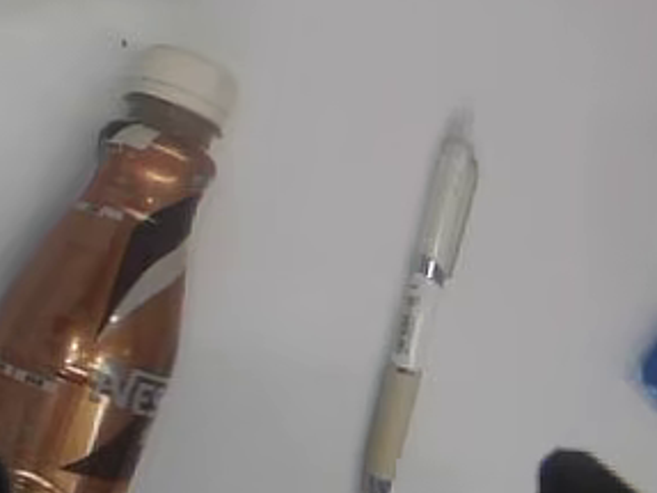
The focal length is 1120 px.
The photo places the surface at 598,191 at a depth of forty-three centimetres.
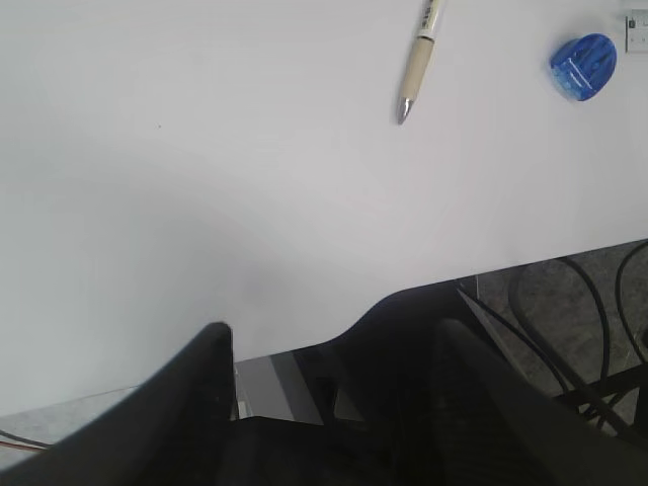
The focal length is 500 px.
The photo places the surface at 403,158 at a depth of thirty-three centimetres.
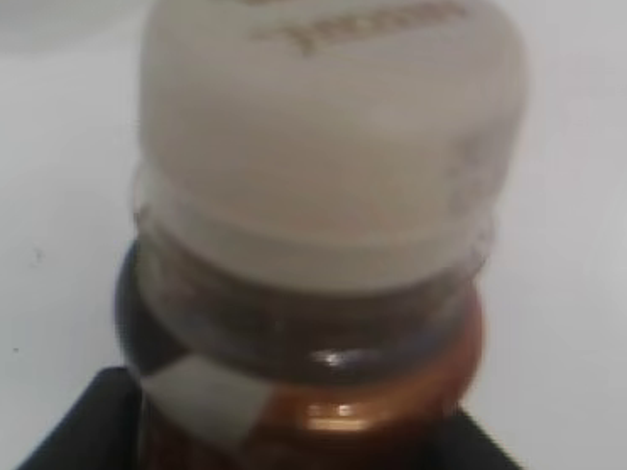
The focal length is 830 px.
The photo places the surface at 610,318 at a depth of twenty-one centimetres.
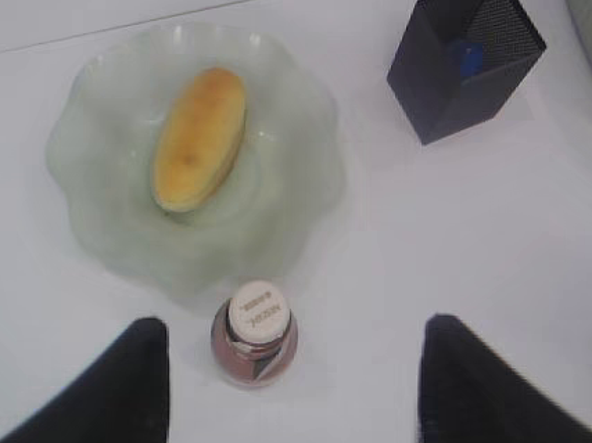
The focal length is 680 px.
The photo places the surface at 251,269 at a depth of forty-nine centimetres.
